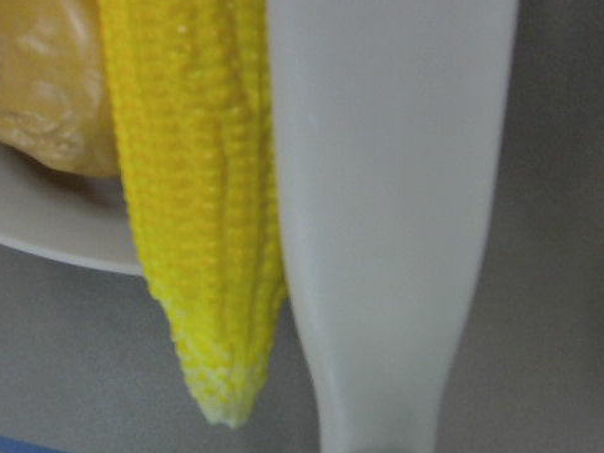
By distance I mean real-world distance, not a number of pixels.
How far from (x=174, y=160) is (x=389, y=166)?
0.176 ft

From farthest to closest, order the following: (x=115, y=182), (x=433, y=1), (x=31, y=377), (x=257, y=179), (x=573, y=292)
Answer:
(x=31, y=377), (x=115, y=182), (x=573, y=292), (x=257, y=179), (x=433, y=1)

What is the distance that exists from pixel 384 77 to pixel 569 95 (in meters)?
0.091

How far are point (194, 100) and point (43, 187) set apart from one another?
0.085 meters

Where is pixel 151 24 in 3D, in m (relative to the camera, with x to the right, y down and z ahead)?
(-0.032, -0.043, 0.124)

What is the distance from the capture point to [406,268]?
9.7 cm

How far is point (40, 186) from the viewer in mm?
184

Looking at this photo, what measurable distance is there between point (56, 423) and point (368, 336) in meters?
0.227

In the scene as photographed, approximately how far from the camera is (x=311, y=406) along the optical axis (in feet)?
0.699

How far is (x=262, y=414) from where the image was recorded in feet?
0.732

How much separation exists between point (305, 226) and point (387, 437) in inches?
1.68

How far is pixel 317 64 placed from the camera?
9.1 centimetres

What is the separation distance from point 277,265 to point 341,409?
0.038m

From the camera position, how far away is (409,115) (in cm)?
9.0

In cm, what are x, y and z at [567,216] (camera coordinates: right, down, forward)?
(7.6, -0.3, 16.3)

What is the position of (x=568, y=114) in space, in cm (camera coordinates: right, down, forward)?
(7.3, -3.1, 15.7)

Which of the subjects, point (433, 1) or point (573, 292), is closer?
point (433, 1)

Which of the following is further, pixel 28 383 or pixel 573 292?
pixel 28 383

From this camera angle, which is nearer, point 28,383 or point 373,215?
point 373,215

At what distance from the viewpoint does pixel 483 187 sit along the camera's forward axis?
3.82 inches

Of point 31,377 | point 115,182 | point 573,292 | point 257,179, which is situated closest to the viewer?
point 257,179

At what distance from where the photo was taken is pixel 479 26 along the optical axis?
89 mm

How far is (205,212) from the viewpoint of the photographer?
12.8 cm
